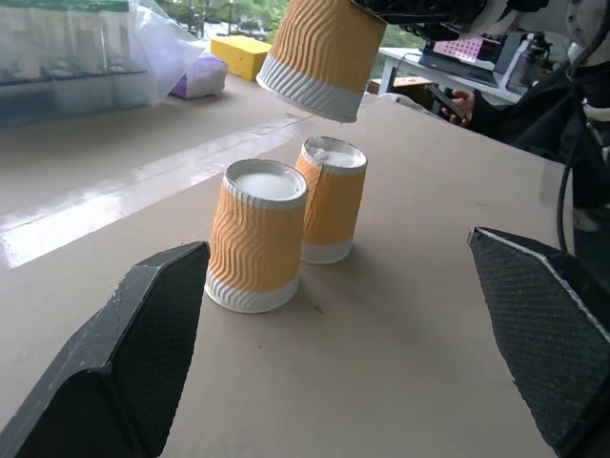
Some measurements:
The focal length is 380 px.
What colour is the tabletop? The tabletop is a greyish brown.
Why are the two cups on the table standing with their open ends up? They are actually upside down, with their bases facing up.
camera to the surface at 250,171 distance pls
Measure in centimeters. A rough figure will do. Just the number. 24
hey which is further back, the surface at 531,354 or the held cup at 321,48 held cup at 321,48
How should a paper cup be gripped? Gently, without crushing its sides.
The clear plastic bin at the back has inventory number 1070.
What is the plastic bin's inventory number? Number 1070.
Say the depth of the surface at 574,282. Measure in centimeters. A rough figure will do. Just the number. 6
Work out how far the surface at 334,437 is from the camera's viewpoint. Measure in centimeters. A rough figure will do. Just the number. 19
